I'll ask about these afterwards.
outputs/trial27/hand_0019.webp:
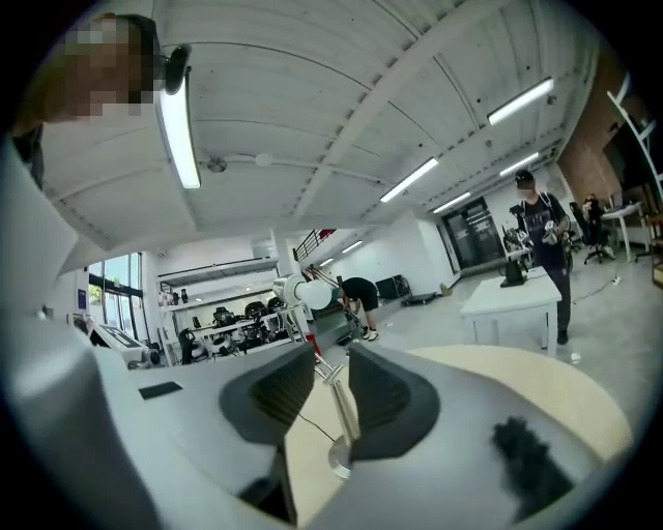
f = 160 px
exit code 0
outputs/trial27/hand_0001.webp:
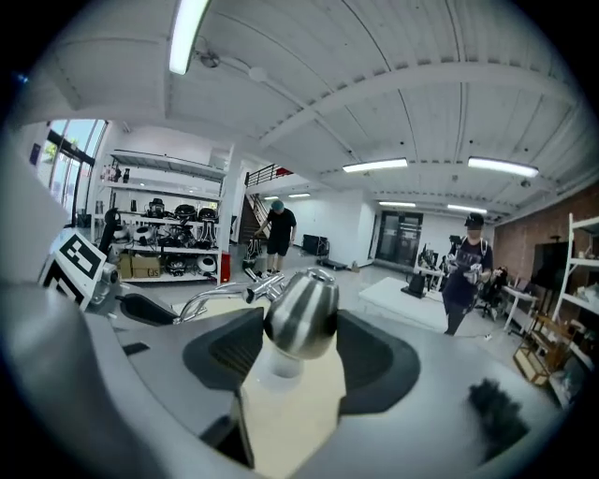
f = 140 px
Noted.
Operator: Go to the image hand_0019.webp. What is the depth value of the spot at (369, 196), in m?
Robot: From where the picture was taken, the spot at (369, 196) is about 3.43 m away.
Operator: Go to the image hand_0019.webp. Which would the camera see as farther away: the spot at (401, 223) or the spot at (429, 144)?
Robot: Between the spot at (429, 144) and the spot at (401, 223), the one that lies farther from the camera is the spot at (401, 223).
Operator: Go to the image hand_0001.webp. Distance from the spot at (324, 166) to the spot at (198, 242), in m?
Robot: The Euclidean distance from the spot at (198, 242) to the spot at (324, 166) measures 3.52 m.
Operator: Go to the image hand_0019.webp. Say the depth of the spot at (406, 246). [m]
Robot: Looking through the camera, the spot at (406, 246) is about 4.70 m away.
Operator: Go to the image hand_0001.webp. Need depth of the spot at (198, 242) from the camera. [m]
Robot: The picture puts the spot at (198, 242) at a depth of 1.98 m.
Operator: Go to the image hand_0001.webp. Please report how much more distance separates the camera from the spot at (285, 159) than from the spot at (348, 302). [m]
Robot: Relative to the camera, the spot at (285, 159) is deeper than the spot at (348, 302) by 0.87 m.
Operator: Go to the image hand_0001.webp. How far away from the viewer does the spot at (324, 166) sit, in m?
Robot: The spot at (324, 166) is at a depth of 3.65 m.
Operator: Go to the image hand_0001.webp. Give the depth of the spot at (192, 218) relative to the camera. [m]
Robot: The distance between the camera and the spot at (192, 218) comes out to 1.78 m.
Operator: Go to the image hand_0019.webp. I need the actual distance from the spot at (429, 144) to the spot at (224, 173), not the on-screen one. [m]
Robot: Measured in 3D, the distance from the spot at (429, 144) to the spot at (224, 173) is 3.21 m.
